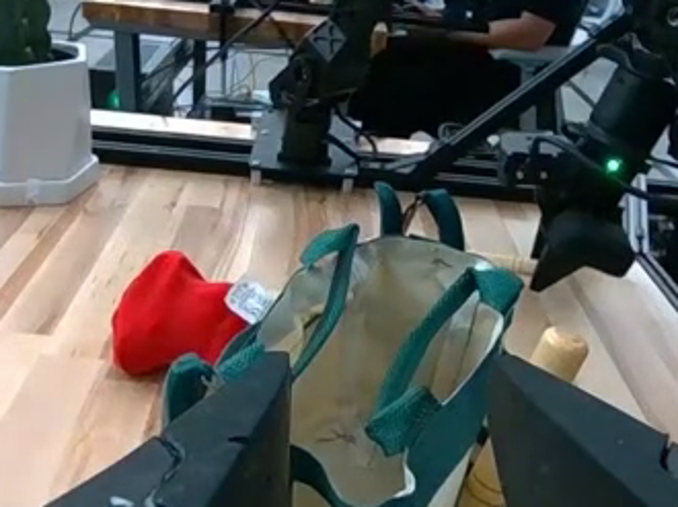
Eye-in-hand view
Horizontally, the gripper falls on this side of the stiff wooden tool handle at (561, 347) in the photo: left
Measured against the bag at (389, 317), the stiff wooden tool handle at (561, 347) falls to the right in the image.
